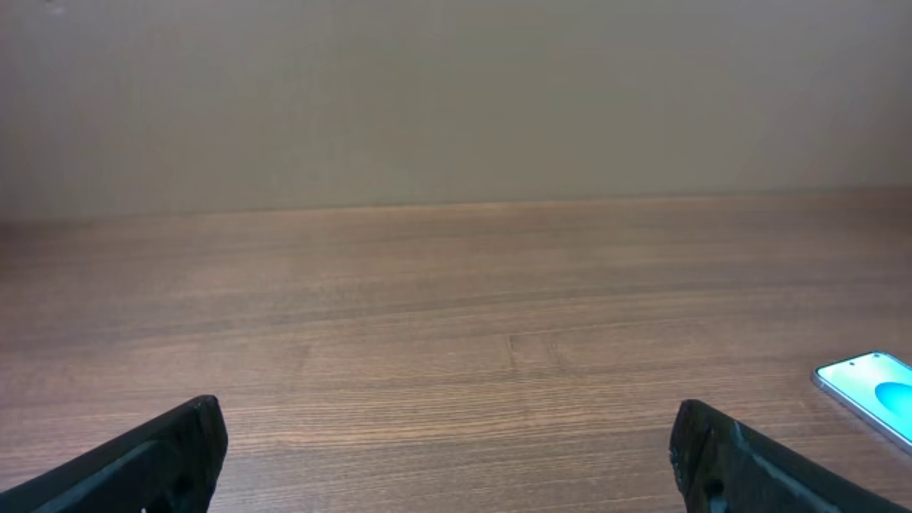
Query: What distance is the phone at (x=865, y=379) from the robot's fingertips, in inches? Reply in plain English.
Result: The straight-line distance between the gripper tips and the phone at (x=865, y=379) is 14.9 in.
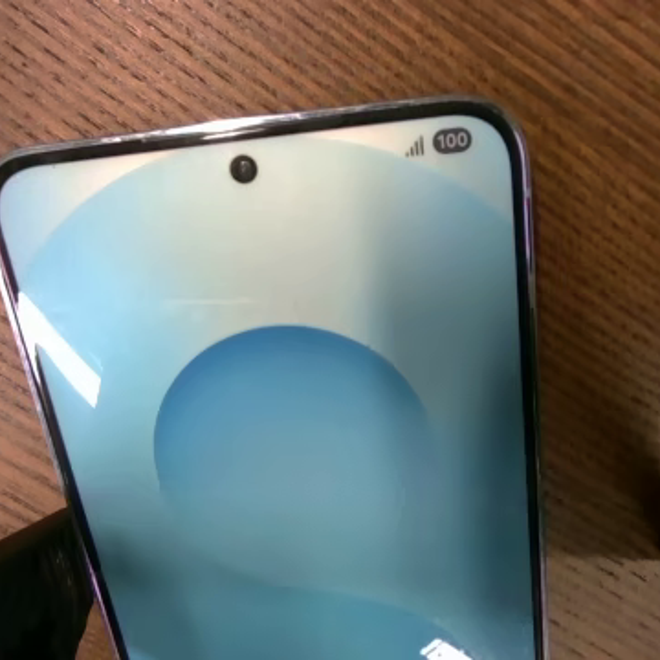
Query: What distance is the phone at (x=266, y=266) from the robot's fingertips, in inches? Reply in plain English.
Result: The straight-line distance between the gripper tips and the phone at (x=266, y=266) is 1.9 in.
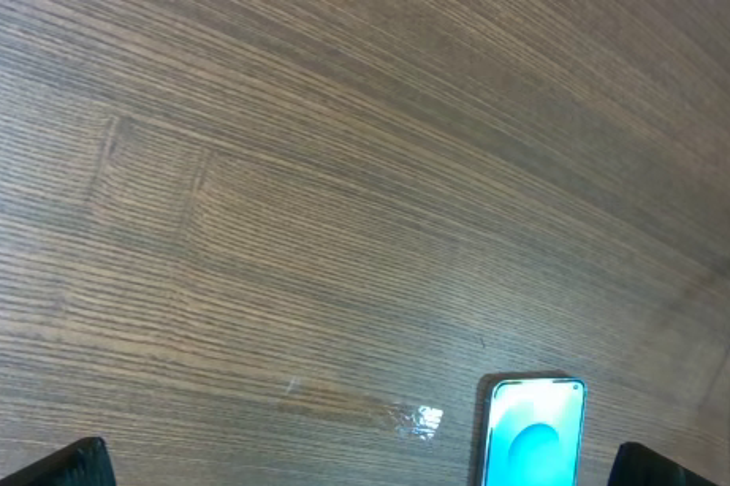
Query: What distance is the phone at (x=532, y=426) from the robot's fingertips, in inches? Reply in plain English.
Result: The straight-line distance between the gripper tips and the phone at (x=532, y=426) is 9.0 in.
